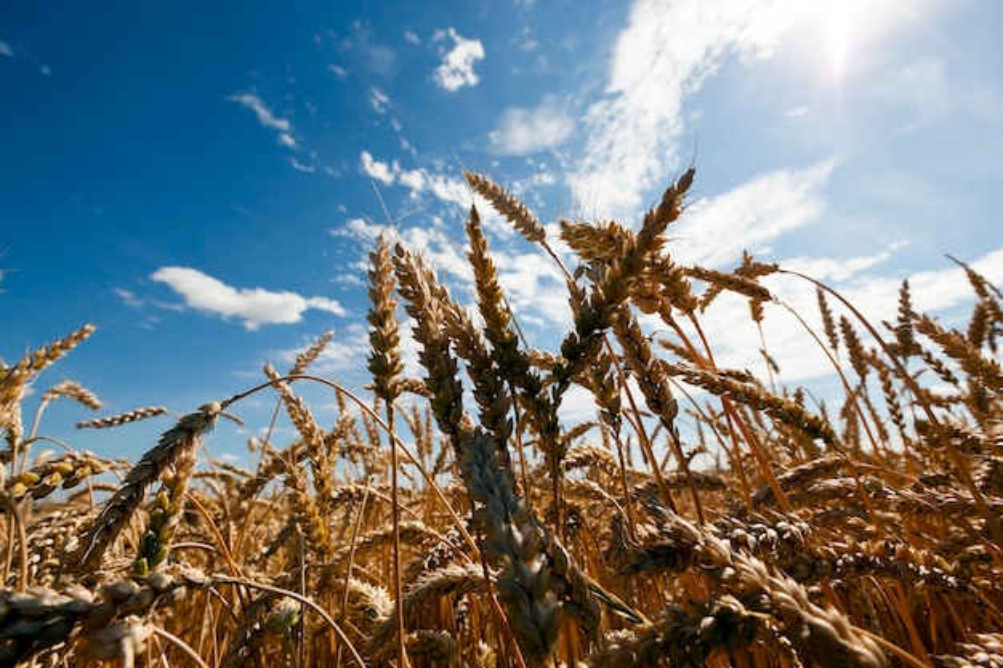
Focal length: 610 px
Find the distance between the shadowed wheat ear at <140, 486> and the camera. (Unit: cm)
around 20.6 cm
